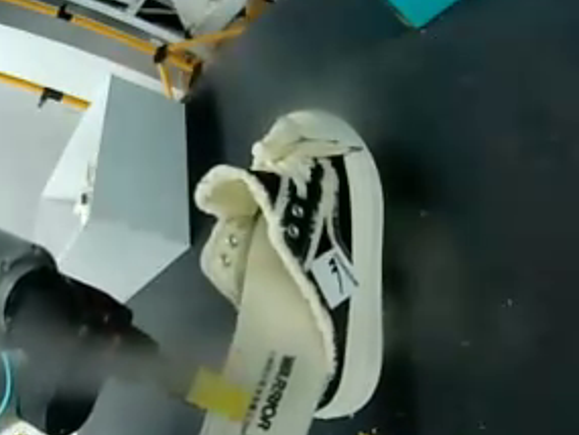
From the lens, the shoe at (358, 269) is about 0.295 metres away.
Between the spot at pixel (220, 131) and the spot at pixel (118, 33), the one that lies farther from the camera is the spot at pixel (118, 33).
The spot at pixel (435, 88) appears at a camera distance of 0.335 metres.
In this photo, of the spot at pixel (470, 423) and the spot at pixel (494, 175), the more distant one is the spot at pixel (494, 175).
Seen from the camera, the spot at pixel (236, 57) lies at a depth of 0.617 metres.
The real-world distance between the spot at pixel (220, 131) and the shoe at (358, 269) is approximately 0.354 metres.
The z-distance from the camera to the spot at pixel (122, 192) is 0.510 metres.
